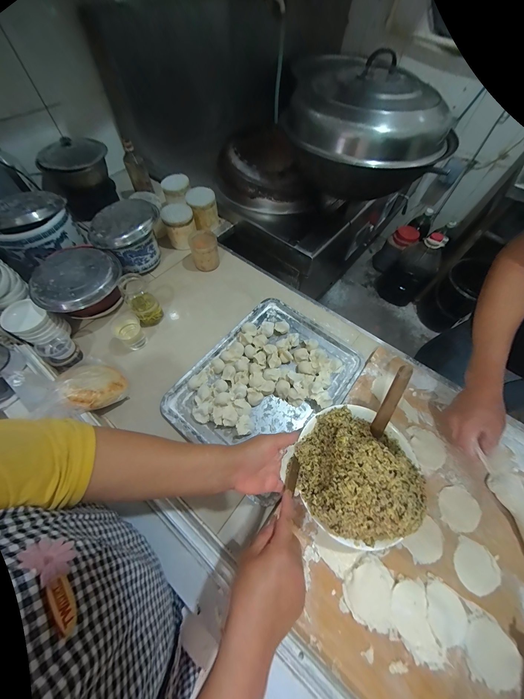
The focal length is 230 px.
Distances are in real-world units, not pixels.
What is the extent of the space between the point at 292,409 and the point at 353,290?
1.47m

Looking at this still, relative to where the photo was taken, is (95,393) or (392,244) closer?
(95,393)

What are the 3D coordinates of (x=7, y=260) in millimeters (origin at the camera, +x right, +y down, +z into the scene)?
(-660, -231, 604)

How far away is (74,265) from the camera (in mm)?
573

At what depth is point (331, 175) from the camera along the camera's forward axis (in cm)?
72.5

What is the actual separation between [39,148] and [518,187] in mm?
1805

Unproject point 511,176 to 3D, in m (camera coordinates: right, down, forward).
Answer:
(1.416, -0.982, 1.321)

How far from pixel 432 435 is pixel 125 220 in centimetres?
90.9

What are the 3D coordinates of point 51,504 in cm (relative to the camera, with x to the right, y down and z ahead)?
(-22.3, 16.5, 24.7)

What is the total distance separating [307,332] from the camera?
661 mm

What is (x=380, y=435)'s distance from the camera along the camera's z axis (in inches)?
18.06

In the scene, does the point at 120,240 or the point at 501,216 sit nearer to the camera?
the point at 120,240

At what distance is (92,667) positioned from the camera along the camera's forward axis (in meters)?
0.17

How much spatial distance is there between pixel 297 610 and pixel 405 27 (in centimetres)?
251.9

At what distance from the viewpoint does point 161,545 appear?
1.281 ft

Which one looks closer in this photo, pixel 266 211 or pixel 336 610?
pixel 336 610

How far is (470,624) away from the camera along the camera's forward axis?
378 millimetres

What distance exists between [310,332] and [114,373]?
503 millimetres

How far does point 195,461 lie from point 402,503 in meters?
0.29

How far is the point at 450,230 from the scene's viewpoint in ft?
5.29

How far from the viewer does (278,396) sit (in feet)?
1.84

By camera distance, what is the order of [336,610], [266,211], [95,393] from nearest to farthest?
[336,610] → [95,393] → [266,211]

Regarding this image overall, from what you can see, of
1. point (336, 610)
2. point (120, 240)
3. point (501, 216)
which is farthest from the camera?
point (501, 216)
